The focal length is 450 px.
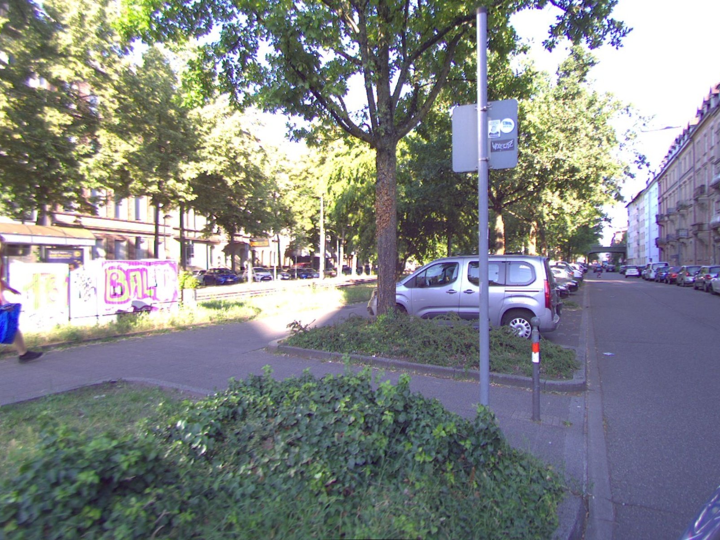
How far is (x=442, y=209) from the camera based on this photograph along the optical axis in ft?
75.7

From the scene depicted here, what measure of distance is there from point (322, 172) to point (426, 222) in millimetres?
7139

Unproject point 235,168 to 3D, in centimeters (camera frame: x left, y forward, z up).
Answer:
(794, 2888, 627)

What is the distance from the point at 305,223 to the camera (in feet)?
149

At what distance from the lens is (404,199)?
1957 cm

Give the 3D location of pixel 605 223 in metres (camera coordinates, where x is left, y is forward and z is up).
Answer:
(-32.90, 58.55, 5.90)

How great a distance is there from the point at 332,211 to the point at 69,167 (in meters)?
12.0

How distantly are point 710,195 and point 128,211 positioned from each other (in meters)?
57.0

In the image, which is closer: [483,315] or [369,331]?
[369,331]

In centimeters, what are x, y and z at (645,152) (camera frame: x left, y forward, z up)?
(-1776, 2714, 705)

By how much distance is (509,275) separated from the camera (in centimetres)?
925

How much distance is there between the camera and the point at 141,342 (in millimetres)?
8366

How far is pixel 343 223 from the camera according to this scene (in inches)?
1150

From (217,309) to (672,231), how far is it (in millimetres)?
70327

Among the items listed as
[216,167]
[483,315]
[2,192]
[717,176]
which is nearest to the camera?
[483,315]

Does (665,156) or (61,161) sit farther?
(665,156)

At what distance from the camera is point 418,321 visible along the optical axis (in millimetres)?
8075

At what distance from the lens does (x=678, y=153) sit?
194ft

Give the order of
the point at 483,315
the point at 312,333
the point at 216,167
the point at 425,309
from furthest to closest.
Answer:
1. the point at 216,167
2. the point at 425,309
3. the point at 483,315
4. the point at 312,333

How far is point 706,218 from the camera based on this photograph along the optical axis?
4749 centimetres

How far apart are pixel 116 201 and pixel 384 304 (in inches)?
1175

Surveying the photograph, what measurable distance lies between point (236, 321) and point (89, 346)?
366 centimetres

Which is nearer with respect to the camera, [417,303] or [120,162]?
[417,303]
